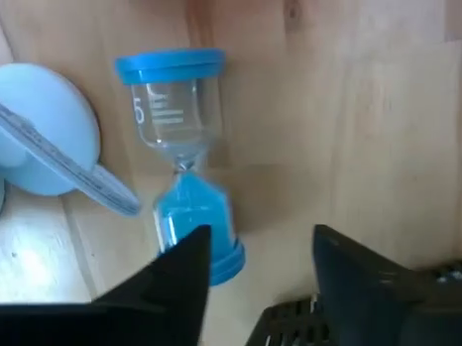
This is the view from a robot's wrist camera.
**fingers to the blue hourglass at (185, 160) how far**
Roughly 4.5 cm.

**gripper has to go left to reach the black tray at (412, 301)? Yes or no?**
No.

